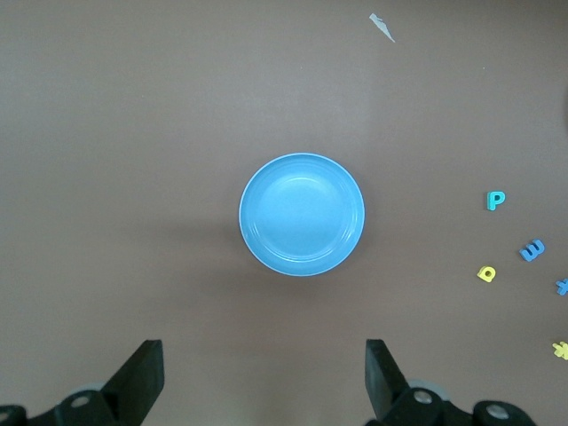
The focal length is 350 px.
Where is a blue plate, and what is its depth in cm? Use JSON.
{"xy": [303, 208], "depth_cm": 55.9}
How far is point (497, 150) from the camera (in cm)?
55.5
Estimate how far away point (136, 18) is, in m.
0.514
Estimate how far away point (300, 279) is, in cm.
58.5
